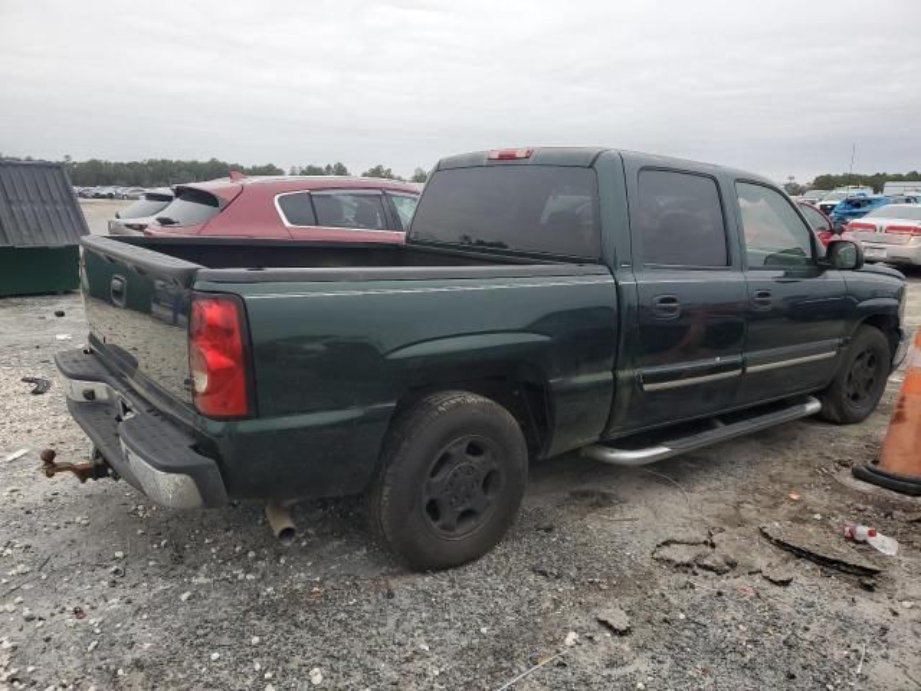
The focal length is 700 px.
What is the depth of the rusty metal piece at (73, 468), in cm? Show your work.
Edge pixels: (40, 460), (96, 469)
Actual span ~ 25.2 cm
Apparent span = sqrt((96 - 40)**2 + (469 - 460)**2) = 57 px
Distance = focal length * actual span / apparent span = 700 * 25.2 / 57 = 309.5 cm
